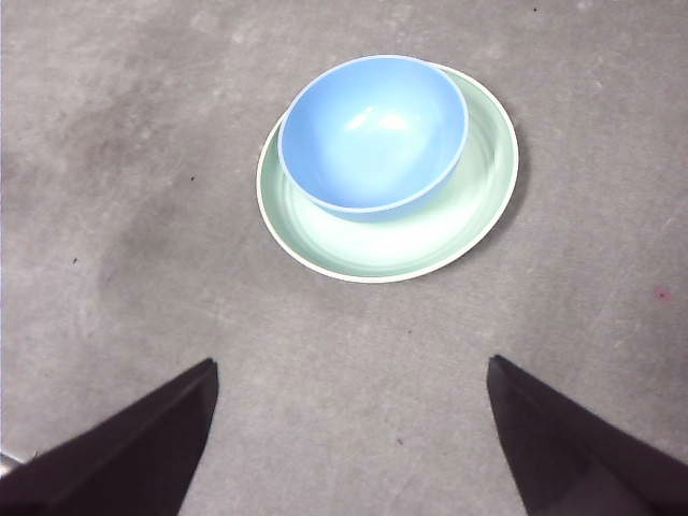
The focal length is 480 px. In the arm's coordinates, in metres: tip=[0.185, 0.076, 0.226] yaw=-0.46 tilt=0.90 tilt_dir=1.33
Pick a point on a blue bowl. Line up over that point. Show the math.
Blue bowl: at (373, 133)
Where the gripper would land: (436, 460)
Gap right in the image ≈ -0.033 m
Gap up in the image ≈ 0.255 m
Image right, in the arm's axes = (cos(yaw), sin(yaw)) = (cos(-0.46), sin(-0.46)) = (0.896, -0.444)
Image up, in the arm's axes = (-sin(yaw), cos(yaw)) = (0.444, 0.896)
Move = gap right × image right + gap up × image up = -0.033 × (0.896, -0.444) + 0.255 × (0.444, 0.896) = (0.084, 0.243) m
Goal = tip + move = (0.185, 0.076) + (0.084, 0.243) = (0.269, 0.319) m
Distance to move = √(0.084² + 0.243²) = 0.257 m
Lined up to begin with (within 0.02 m)? 0.257 ≥ 0.02, so no
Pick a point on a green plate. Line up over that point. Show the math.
Green plate: at (404, 247)
Where the gripper would land: (436, 460)
Gap right in the image ≈ -0.011 m
Gap up in the image ≈ 0.144 m
Image right, in the arm's axes = (cos(yaw), sin(yaw)) = (cos(-0.46), sin(-0.46)) = (0.896, -0.444)
Image up, in the arm's axes = (-sin(yaw), cos(yaw)) = (0.444, 0.896)
Move = gap right × image right + gap up × image up = -0.011 × (0.896, -0.444) + 0.144 × (0.444, 0.896) = (0.054, 0.134) m
Goal = tip + move = (0.185, 0.076) + (0.054, 0.134) = (0.239, 0.210) m
Distance to move = √(0.054² + 0.134²) = 0.144 m
Lined up to begin with (within 0.02 m)? 0.144 ≥ 0.02, so no
